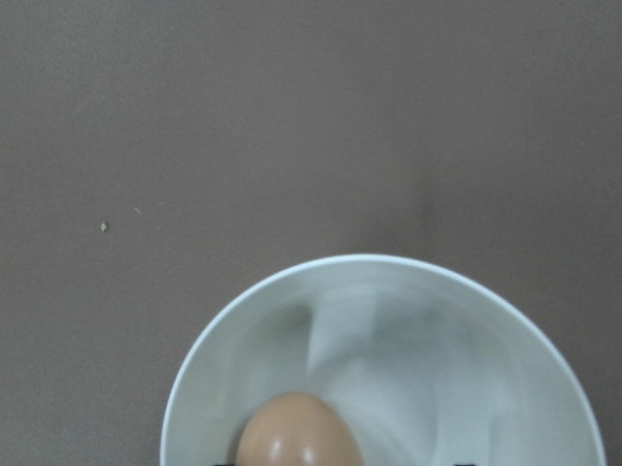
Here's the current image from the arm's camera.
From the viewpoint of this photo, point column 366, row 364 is 0.17 m away.
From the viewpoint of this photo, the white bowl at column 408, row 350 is 0.16 m away.
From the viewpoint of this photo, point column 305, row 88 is 0.18 m away.
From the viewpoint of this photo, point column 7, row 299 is 0.20 m away.
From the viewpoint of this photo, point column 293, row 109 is 0.18 m away.
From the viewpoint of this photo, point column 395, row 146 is 0.17 m away.
